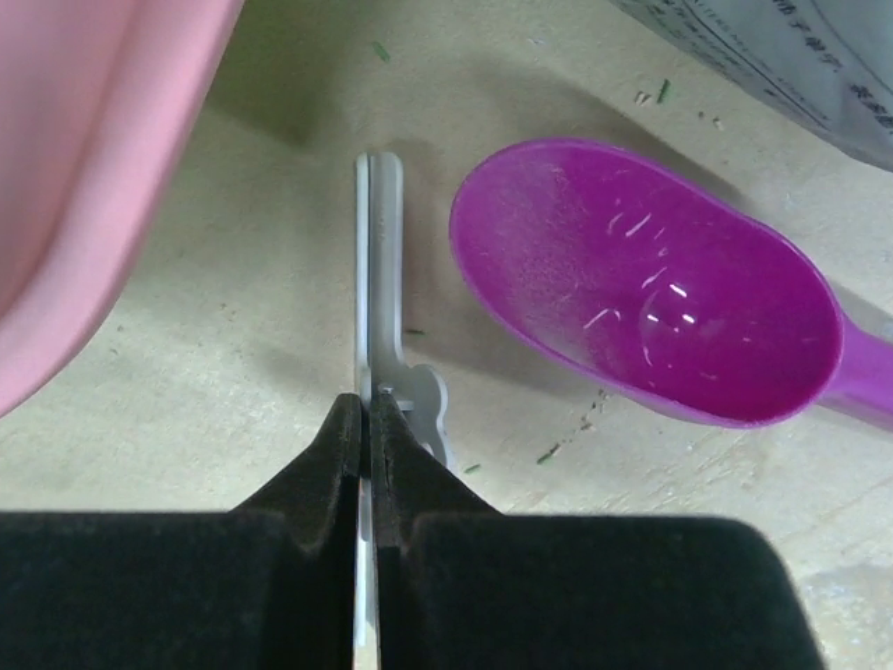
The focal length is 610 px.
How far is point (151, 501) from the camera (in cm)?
20.1
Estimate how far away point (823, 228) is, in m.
0.20
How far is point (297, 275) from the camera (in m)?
0.18
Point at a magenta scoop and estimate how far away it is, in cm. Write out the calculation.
Pixel: (650, 299)
Edges: (659, 411), (756, 220)
Size in pixels = √((756 - 659)² + (411 - 220)²) = 214 px
True size ≈ 6.2 cm
Distance = focal length × true size / size in pixels = 610 × 6.2 / 214 = 17.7 cm
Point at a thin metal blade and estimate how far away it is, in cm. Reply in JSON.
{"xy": [378, 250], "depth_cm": 18.1}
